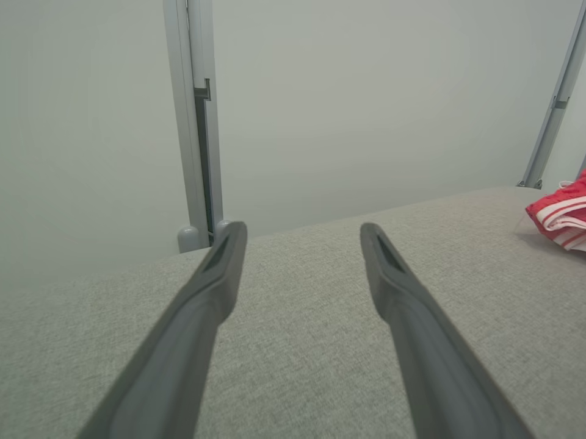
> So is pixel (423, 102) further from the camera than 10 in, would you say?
yes
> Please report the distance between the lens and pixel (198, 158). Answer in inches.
~21.2 in
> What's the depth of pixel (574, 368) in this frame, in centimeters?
~16.7 cm
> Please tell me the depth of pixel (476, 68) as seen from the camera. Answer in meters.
~0.692 m
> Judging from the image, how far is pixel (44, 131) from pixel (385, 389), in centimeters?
~53.0 cm
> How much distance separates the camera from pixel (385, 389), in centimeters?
~16.0 cm
